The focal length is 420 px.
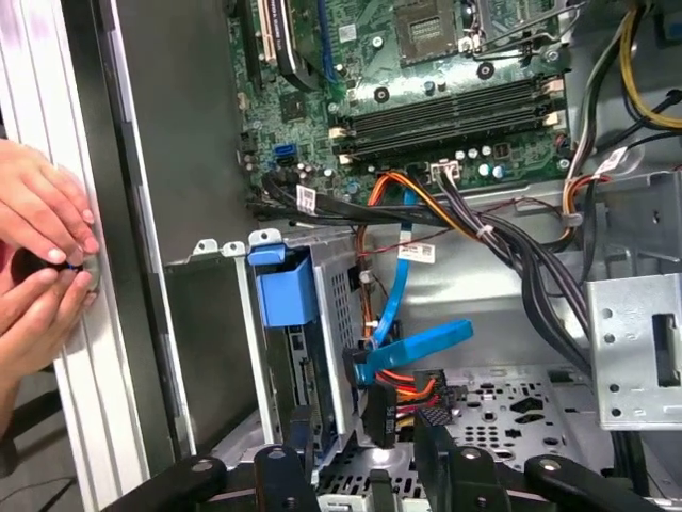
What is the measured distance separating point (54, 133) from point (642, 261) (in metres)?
0.520

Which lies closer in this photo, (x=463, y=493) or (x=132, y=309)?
(x=463, y=493)

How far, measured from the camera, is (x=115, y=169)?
207mm

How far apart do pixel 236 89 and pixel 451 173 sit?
0.639 ft

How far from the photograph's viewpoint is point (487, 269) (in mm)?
329

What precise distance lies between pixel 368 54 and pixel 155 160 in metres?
0.183

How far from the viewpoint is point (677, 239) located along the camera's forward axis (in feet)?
0.525

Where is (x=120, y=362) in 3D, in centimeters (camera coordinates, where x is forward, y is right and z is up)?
(45.1, -23.4, -10.9)

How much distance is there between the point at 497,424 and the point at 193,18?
34.4cm

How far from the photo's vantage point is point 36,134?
0.448 meters

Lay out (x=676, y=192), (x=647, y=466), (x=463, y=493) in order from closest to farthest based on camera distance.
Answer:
(x=463, y=493) → (x=676, y=192) → (x=647, y=466)

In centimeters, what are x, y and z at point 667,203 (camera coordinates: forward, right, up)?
(16.5, 13.0, 2.3)

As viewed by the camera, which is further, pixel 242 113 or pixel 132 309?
pixel 242 113

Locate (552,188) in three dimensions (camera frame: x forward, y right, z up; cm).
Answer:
(29.9, 15.2, 5.2)

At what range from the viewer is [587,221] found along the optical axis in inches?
9.11

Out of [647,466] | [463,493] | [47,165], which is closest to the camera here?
[463,493]

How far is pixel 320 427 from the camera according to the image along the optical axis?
218mm

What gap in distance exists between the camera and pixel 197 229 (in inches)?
10.58

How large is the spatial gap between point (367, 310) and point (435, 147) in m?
0.128

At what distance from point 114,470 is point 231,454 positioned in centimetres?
32.5

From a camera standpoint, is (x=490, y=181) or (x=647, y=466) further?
(x=490, y=181)

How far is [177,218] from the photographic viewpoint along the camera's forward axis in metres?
0.243

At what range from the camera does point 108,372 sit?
17.92 inches
